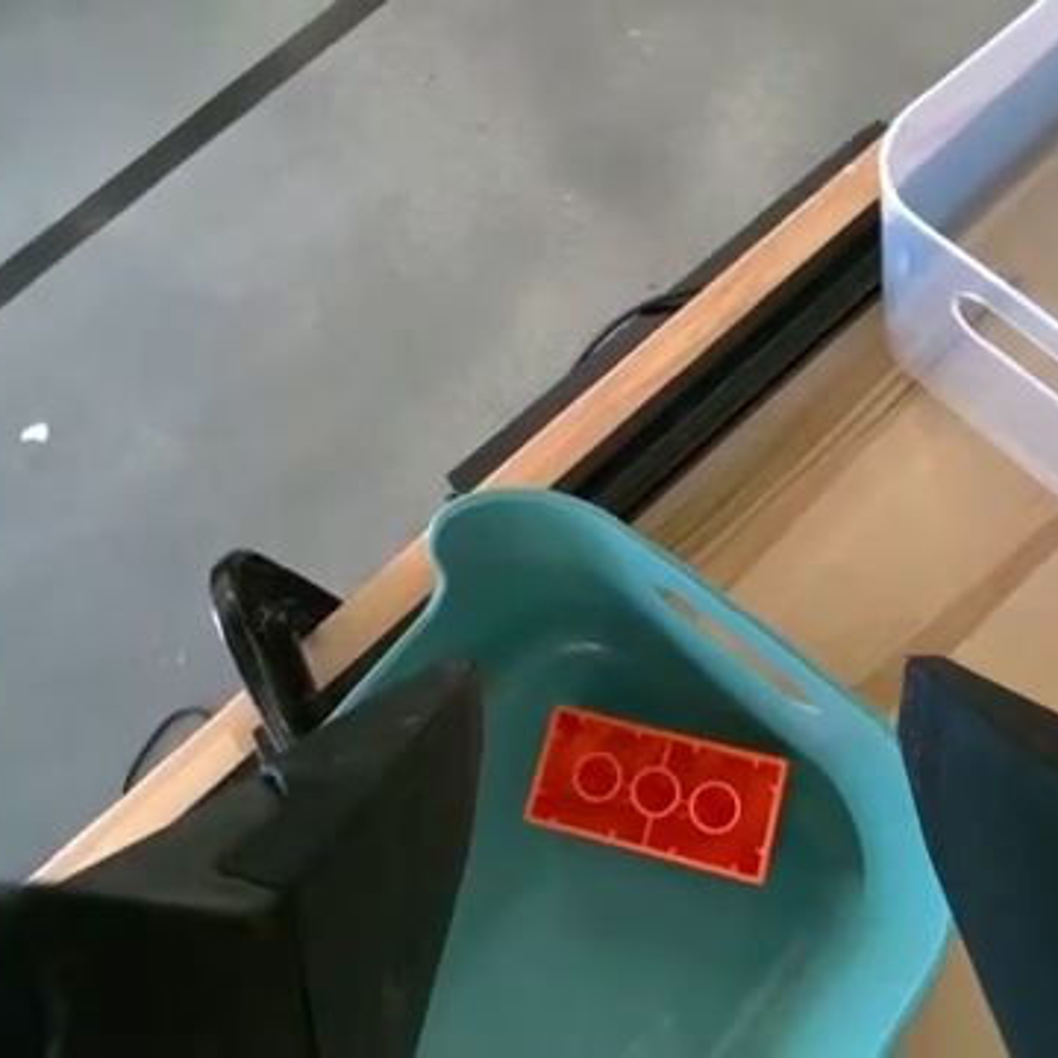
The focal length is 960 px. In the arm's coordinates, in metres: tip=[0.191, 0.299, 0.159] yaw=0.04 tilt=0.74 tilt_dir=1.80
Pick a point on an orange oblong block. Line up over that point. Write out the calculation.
Orange oblong block: at (671, 794)
Spot straight below the gripper: (765, 819)
Offset right in the picture ≈ -0.025 m
Offset up in the picture ≈ 0.007 m
Picture right, in the arm's axes = (cos(yaw), sin(yaw)) = (cos(0.04), sin(0.04)) = (0.999, 0.040)
Picture up, in the arm's axes = (-sin(yaw), cos(yaw)) = (-0.040, 0.999)
Move = offset right * picture right + offset up * picture up = -0.025 * (0.999, 0.040) + 0.007 * (-0.040, 0.999) = (-0.025, 0.006) m
Target = tip + move = (0.191, 0.299) + (-0.025, 0.006) = (0.166, 0.305) m
Length of the move = sqrt((-0.025)^2 + 0.006^2) = 0.026 m
Lined up to begin with (within 0.02 m)? 0.026 >= 0.02, so no
